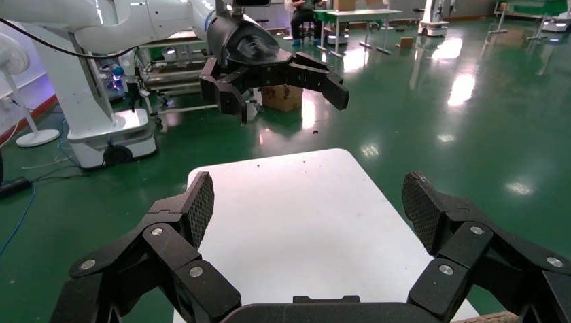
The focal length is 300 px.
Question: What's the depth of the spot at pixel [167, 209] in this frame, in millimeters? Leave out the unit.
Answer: 115

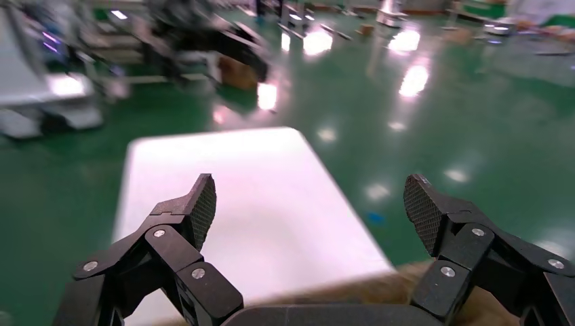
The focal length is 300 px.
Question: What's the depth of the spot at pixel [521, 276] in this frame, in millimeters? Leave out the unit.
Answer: 90

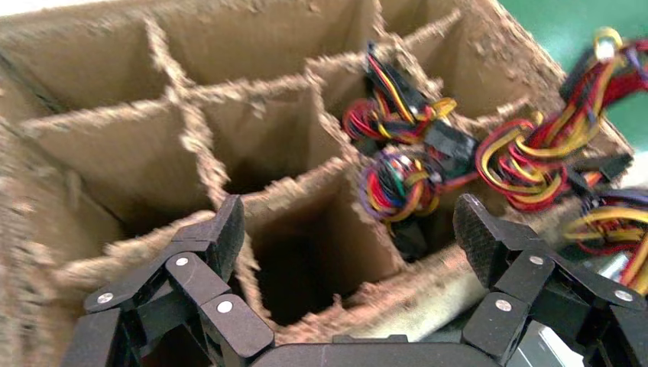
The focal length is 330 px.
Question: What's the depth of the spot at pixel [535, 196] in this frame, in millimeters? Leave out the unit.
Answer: 211

